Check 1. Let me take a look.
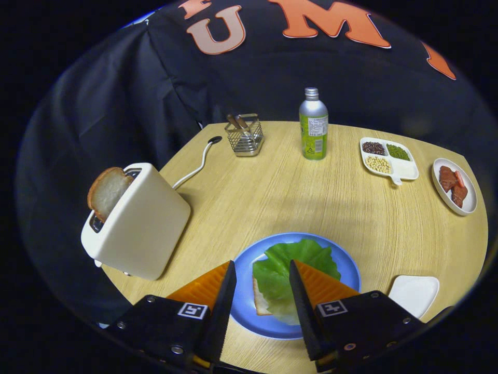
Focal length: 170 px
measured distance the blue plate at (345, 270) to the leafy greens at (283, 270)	9.3 centimetres
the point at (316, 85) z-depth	46.7 centimetres
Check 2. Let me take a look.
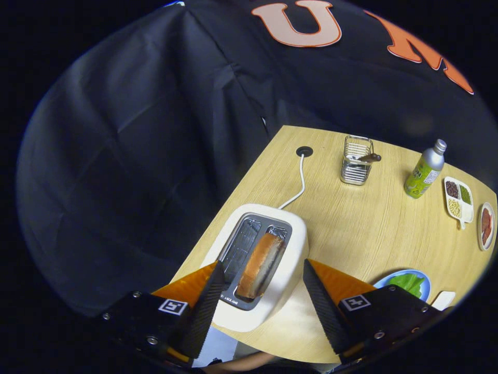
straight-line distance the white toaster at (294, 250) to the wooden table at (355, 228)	22.7 centimetres
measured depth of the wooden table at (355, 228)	31.6 centimetres
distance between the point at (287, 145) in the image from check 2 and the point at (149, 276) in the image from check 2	89.5 centimetres
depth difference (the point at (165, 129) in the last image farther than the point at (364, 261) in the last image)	30.5 centimetres
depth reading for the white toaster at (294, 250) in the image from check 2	18.6 centimetres
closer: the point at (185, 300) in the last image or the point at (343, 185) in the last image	The point at (185, 300) in the last image
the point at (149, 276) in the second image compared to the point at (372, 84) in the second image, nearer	The point at (372, 84) in the second image
